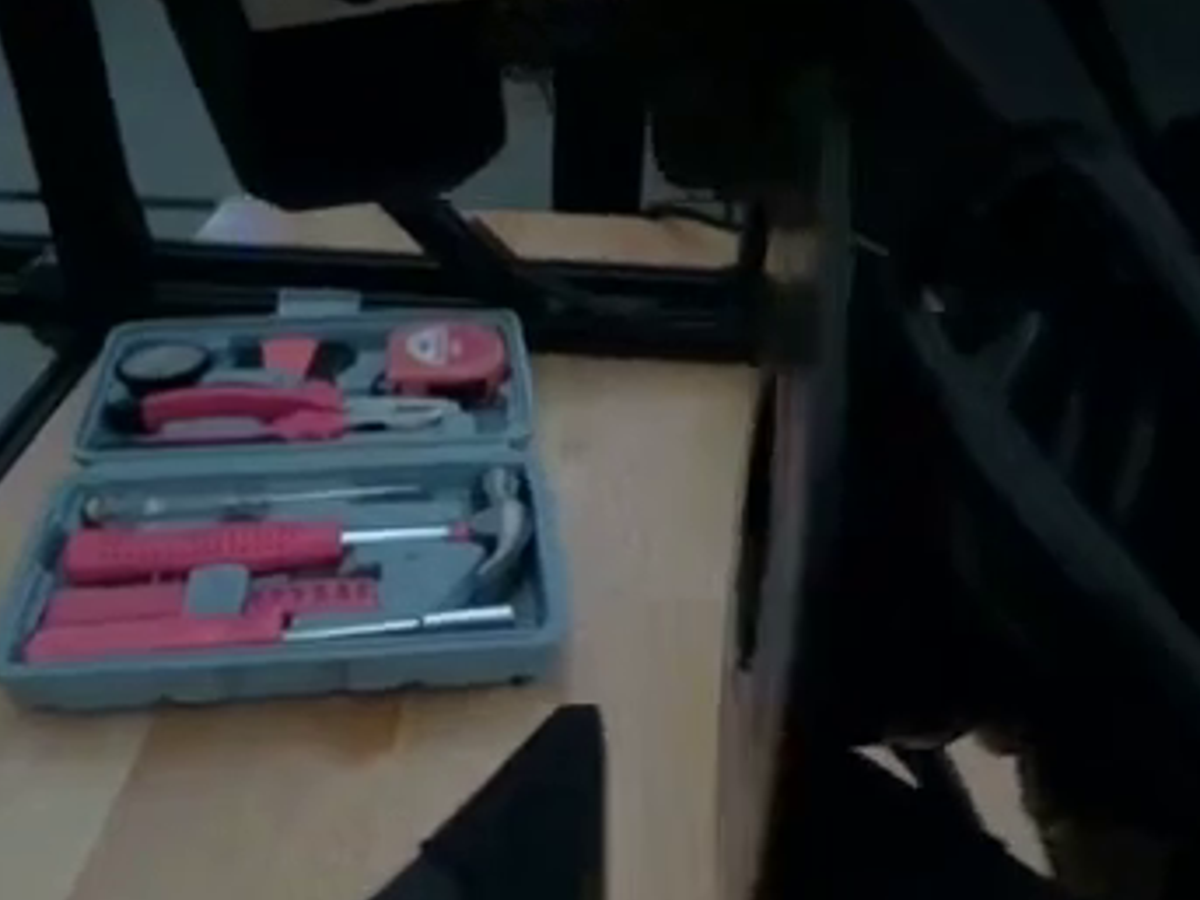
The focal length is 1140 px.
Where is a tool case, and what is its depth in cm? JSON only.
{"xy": [127, 632], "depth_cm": 40.3}
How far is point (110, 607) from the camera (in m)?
0.415
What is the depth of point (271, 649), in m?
0.395
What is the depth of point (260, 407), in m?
0.521
